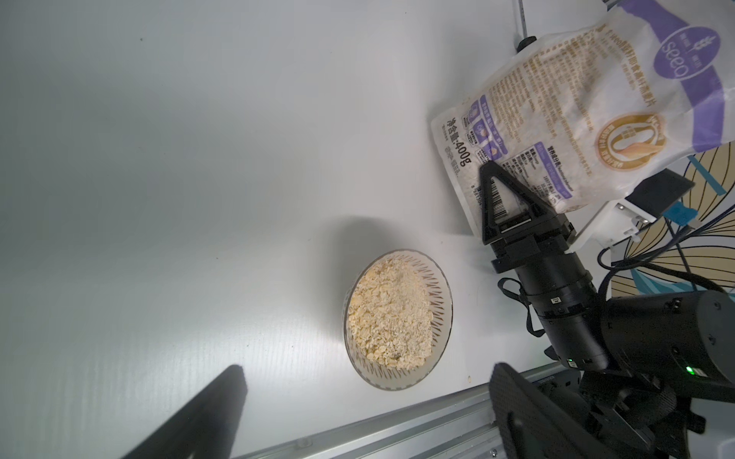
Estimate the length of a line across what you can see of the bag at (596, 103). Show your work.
True size ≈ 13.5 cm
Opposite edges: (565, 33), (634, 187)
Apparent size = √((634 - 565)² + (187 - 33)²) = 169 px
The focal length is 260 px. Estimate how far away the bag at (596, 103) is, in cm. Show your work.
Depth = focal length · true size / apparent size = 260 · 13.5 / 169 = 20.8 cm
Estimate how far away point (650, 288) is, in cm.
53.6
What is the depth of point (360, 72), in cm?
28.1
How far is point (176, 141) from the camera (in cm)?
20.2
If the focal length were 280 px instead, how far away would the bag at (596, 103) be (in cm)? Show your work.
Depth = focal length · true size / apparent size = 280 · 13.5 / 169 = 22.4 cm
